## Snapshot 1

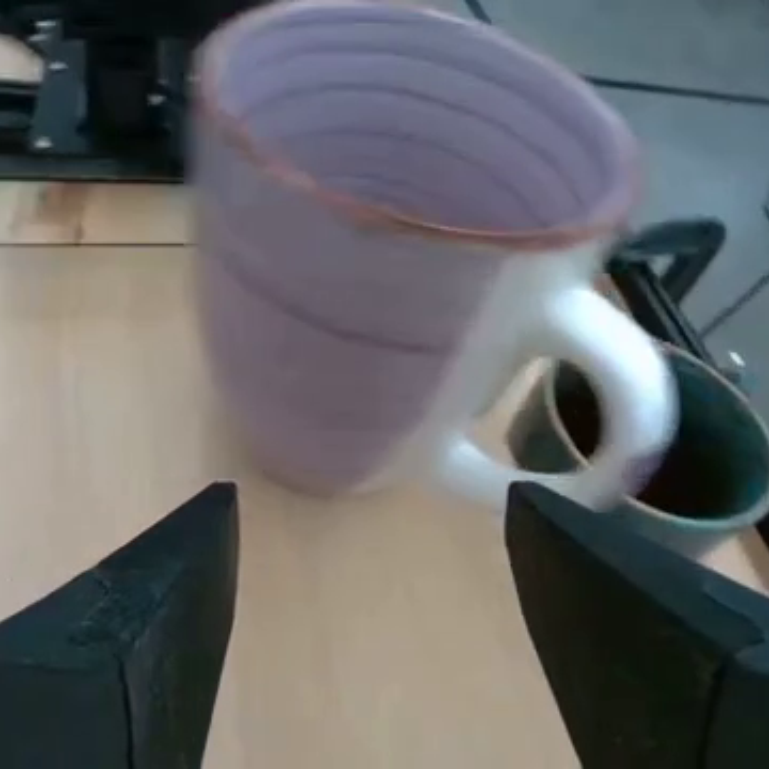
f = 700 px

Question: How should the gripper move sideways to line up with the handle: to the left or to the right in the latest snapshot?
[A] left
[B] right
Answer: B

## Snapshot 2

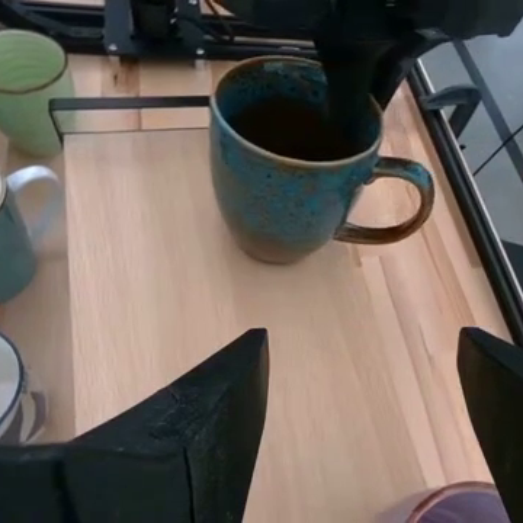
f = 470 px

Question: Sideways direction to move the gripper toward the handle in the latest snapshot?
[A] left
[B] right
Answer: B

